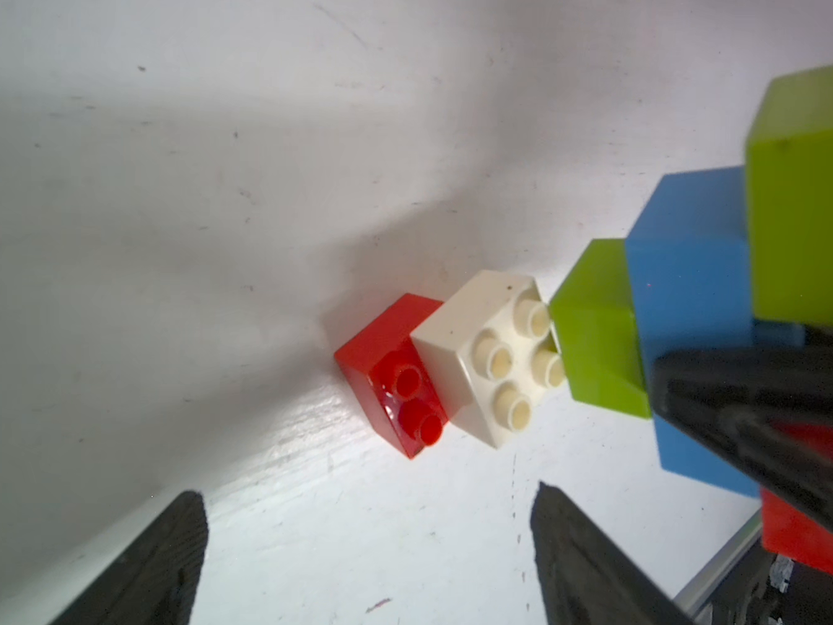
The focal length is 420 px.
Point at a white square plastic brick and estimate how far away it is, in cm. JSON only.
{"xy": [487, 348], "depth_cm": 10.0}
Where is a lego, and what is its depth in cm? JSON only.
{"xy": [380, 363], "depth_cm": 10.8}
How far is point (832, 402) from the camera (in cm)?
7.6
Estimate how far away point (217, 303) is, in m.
0.105
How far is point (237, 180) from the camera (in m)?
0.104
